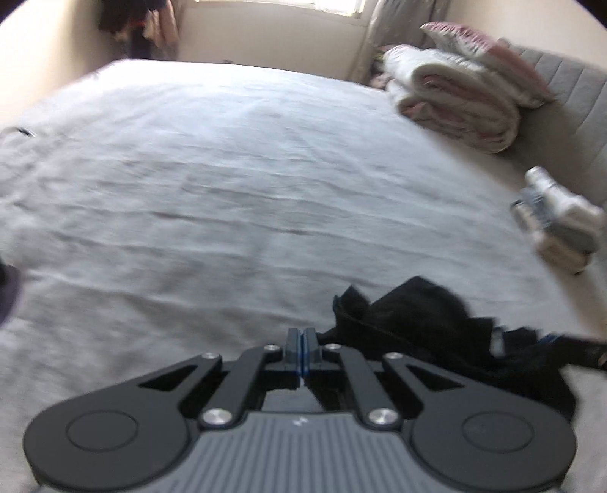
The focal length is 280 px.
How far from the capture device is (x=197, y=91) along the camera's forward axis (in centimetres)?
65.9

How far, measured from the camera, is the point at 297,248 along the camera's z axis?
11.26 inches

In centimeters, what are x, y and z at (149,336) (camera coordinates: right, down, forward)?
(-11.3, 5.2, 18.7)

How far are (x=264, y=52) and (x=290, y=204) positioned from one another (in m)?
2.196

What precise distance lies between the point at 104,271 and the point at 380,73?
2197mm

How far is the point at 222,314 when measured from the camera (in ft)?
0.709

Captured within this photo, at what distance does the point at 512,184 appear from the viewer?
2.102 feet

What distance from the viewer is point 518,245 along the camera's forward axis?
0.408 meters

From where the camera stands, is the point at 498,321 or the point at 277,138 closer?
the point at 498,321

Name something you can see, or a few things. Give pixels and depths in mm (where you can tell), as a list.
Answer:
- bed [227,170]: 366 mm
- crumpled black garment [413,322]

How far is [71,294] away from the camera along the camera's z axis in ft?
0.620

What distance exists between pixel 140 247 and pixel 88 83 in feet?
3.722

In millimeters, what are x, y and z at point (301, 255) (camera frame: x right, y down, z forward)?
(2, -11, 281)

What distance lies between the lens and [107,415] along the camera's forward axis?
0.052m

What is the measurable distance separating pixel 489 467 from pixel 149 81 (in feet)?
3.688

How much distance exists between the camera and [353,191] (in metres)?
0.392

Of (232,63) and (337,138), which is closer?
(337,138)

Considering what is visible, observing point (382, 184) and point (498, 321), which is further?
point (382, 184)
